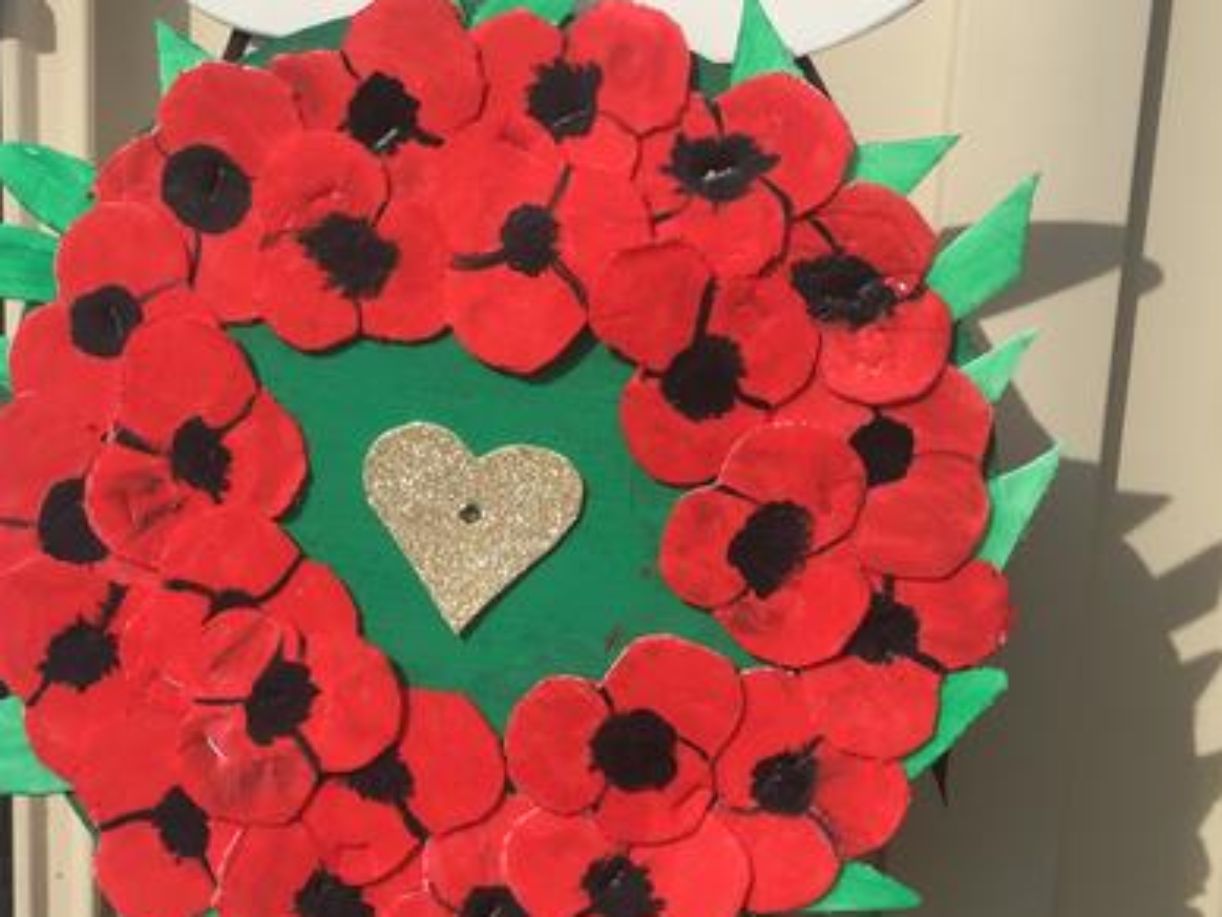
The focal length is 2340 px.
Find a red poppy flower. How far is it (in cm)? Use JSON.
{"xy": [625, 899], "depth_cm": 112.5}
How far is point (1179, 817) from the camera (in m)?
1.354
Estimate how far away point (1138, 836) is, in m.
1.359
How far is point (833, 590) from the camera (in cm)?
111.1
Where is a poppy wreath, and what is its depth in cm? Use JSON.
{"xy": [518, 389], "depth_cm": 113.3}
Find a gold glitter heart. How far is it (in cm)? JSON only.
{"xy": [467, 512], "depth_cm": 113.6}
